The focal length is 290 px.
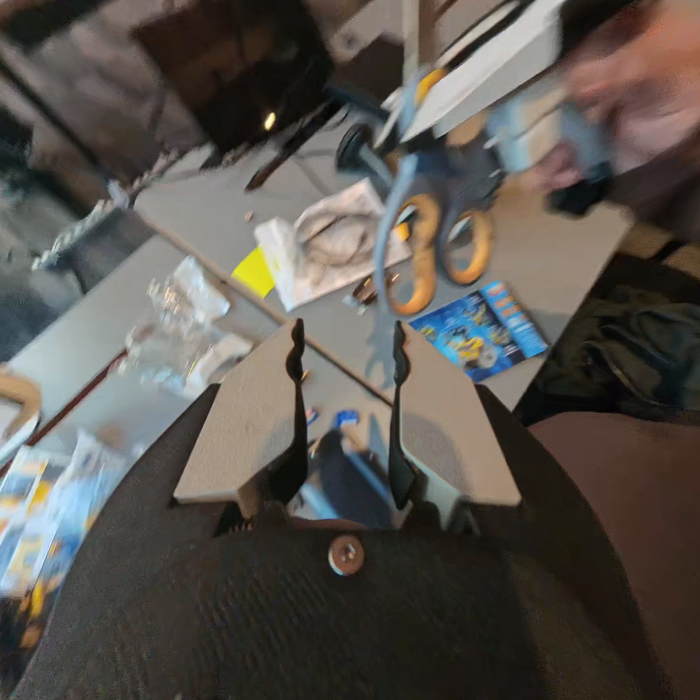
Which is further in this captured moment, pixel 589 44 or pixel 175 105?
pixel 175 105

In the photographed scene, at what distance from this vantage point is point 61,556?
45.3cm

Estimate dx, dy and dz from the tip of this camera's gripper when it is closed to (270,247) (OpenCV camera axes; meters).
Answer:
(-0.133, -0.158, 0.341)

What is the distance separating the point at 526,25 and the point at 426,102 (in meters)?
0.04

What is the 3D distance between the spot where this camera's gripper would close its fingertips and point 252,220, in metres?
0.48

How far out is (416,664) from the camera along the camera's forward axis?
0.04 meters

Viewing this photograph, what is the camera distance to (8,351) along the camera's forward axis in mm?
1316

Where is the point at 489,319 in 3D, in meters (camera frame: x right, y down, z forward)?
(0.214, -0.046, 0.449)

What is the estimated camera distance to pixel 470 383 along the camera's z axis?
9.3 cm

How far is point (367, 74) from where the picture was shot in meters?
0.59

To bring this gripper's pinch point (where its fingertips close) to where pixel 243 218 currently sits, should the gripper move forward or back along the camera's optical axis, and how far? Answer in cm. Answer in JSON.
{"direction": "forward", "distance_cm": 38.7}

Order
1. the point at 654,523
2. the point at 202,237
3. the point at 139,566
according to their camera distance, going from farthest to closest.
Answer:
the point at 202,237 → the point at 654,523 → the point at 139,566

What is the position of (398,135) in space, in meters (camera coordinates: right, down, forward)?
(0.024, -0.106, 0.145)

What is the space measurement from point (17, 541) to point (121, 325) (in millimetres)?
376

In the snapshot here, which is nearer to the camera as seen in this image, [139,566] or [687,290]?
[139,566]

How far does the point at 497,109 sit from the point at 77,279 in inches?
73.33

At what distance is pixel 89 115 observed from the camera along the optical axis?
5.803 ft

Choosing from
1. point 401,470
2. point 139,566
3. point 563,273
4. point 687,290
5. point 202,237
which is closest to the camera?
point 139,566

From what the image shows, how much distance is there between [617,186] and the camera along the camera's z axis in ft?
0.62

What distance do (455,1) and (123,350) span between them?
1096mm

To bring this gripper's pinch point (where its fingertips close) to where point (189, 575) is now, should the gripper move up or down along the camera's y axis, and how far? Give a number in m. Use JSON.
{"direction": "down", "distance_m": 0.051}

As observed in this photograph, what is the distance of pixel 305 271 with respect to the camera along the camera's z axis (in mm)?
474

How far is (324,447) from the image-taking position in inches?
18.54

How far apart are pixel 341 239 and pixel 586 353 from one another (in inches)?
24.92

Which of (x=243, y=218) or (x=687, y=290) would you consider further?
(x=687, y=290)

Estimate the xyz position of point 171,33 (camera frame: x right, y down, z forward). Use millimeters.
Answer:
(-297, -525, 488)

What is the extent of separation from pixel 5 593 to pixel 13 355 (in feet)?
4.44
